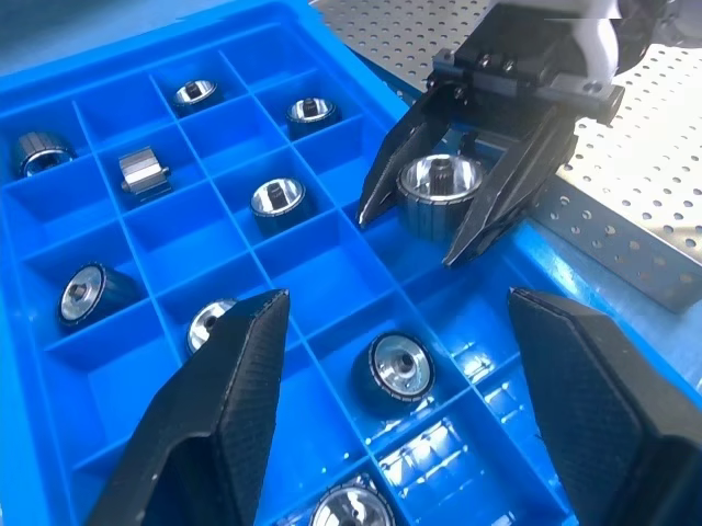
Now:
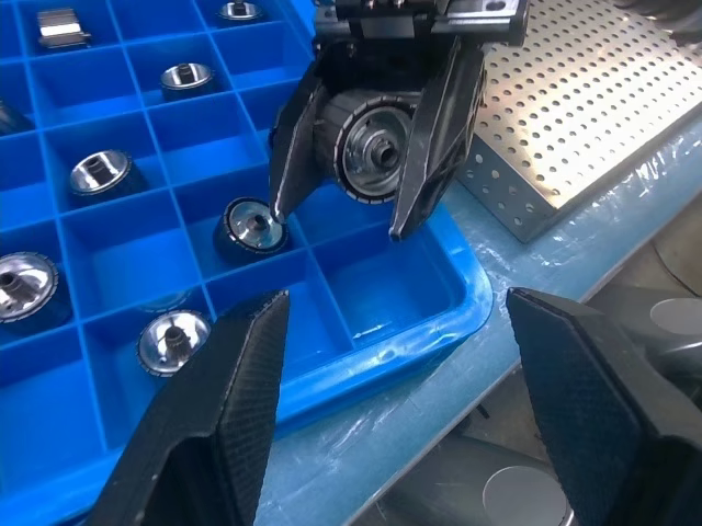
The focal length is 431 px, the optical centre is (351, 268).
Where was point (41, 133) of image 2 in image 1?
[150, 299]
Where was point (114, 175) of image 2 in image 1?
hidden
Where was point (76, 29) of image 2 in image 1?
[157, 169]
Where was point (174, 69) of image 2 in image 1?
[263, 190]
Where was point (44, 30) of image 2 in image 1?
[128, 177]
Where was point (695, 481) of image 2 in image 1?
on the gripper
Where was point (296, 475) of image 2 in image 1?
out of view
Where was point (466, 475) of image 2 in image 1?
out of view
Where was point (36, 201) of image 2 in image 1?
[151, 366]
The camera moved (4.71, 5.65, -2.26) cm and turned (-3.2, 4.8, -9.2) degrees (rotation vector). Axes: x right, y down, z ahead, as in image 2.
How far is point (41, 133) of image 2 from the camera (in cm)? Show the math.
Match in image 1: (150, 299)
Lens distortion: too large to triangulate
Depth by eye ≈ 21.3 cm
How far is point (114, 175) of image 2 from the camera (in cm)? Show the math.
Match in image 1: hidden, so can't triangulate
Depth by eye ≈ 21.8 cm
